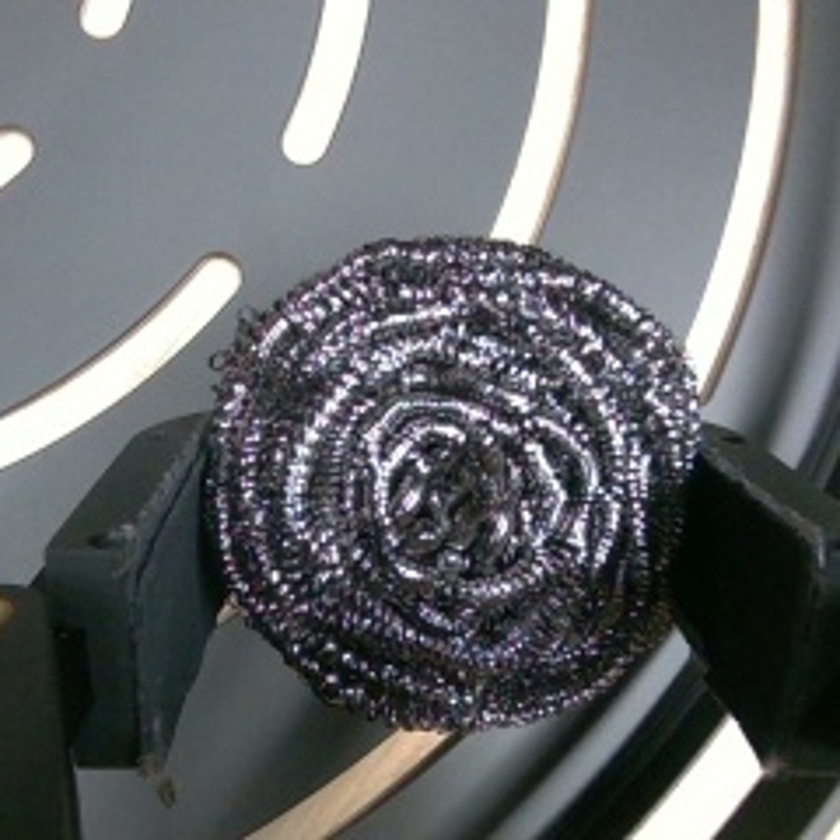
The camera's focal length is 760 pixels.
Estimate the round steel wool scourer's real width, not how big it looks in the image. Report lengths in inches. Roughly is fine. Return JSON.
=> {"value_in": 2}
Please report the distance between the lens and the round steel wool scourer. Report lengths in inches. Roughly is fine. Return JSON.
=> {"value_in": 3}
